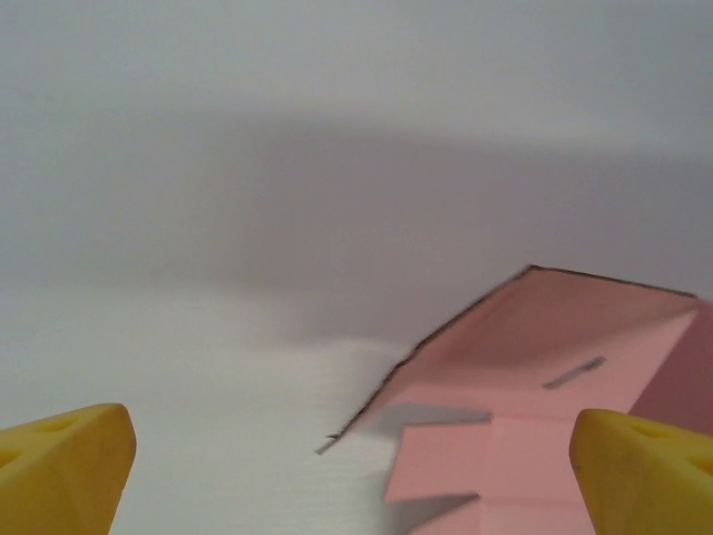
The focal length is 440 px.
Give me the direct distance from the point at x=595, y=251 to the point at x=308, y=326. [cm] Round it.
16
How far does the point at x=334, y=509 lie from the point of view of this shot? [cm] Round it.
20
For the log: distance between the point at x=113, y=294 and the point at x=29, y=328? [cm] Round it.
4
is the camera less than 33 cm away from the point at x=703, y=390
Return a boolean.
true
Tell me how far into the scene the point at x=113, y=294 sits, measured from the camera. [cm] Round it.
20
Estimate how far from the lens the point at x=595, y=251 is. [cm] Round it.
24
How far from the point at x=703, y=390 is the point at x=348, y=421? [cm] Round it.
18
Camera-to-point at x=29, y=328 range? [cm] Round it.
20
